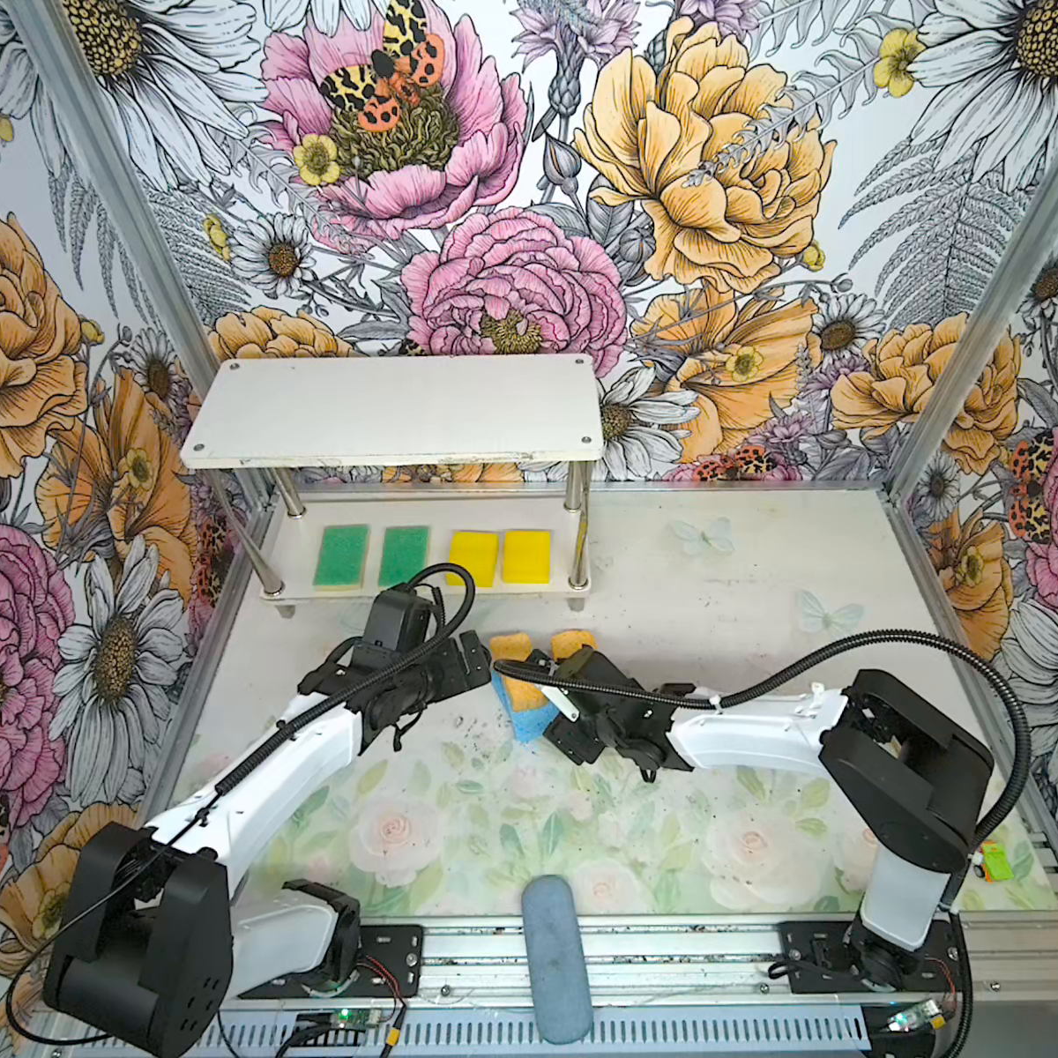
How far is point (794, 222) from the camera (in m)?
0.928
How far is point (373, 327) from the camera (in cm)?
103.5
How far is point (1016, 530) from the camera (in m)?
0.983
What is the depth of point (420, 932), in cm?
76.8
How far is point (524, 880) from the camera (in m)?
0.811
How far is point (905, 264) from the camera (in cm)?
97.3
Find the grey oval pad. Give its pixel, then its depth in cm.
(556, 942), 73.6 cm
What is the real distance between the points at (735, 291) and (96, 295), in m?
0.869
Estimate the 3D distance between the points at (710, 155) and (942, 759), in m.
0.763
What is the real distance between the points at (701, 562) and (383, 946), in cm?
72.1
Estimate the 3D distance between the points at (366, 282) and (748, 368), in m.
0.616
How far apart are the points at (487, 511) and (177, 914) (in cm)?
80.1
